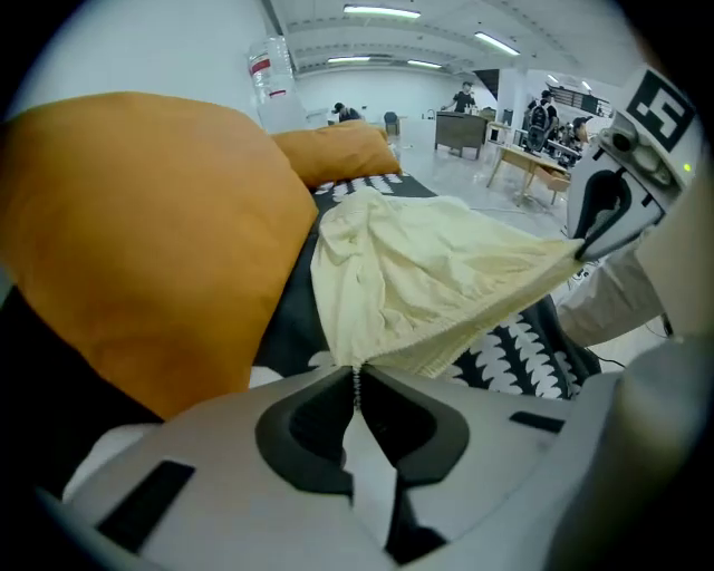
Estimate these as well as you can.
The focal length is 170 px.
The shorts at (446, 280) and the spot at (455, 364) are 0.123 m apart.
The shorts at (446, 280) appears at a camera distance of 0.239 m.
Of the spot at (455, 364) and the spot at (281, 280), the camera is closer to the spot at (455, 364).
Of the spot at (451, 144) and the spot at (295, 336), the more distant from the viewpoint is the spot at (451, 144).
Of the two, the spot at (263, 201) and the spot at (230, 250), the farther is the spot at (263, 201).
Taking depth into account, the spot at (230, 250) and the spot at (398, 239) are 0.262 m apart.
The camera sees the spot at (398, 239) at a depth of 0.301 m.
